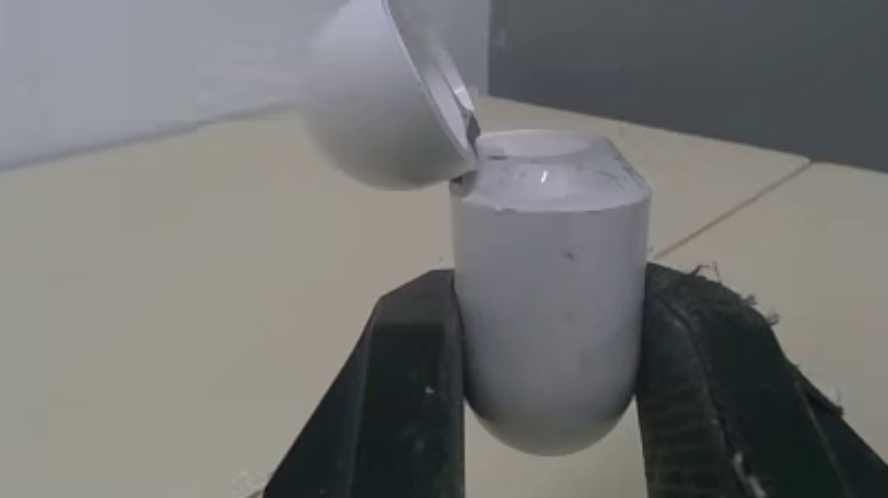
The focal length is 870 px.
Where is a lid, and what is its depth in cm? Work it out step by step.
Pixel: (389, 84)
Edge pixels: (334, 13), (430, 186)
Apparent size = sqrt((430 - 334)**2 + (186 - 13)**2) = 198 px
Physical size ~ 2.0 cm
Depth = focal length * physical size / apparent size = 870 * 2.0 / 198 = 8.8 cm
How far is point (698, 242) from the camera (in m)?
0.456
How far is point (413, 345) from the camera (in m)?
0.076
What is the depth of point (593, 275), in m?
0.081
